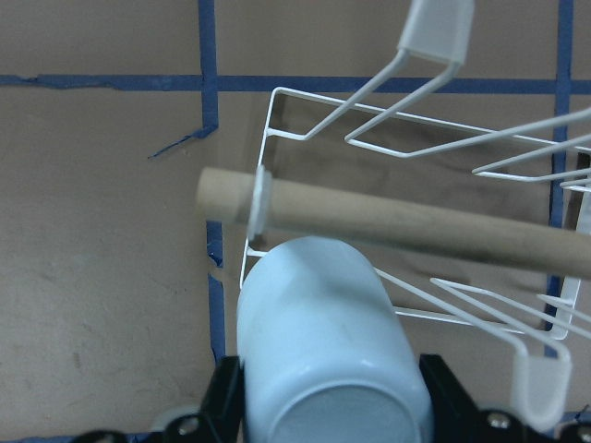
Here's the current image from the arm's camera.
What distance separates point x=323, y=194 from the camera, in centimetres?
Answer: 11.0
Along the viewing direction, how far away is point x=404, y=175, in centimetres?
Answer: 28.7
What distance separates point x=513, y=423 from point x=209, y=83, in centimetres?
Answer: 24.4
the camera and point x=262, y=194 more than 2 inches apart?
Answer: yes
